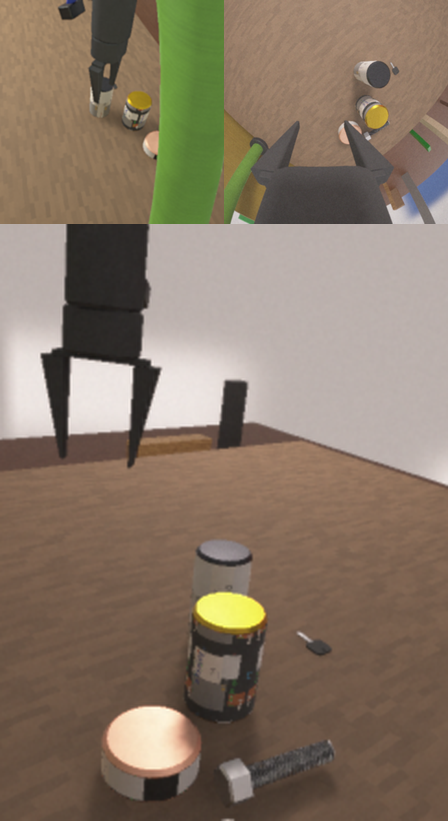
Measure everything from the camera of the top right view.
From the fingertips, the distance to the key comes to 35.2cm.
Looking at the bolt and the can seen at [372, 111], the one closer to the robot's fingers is the can.
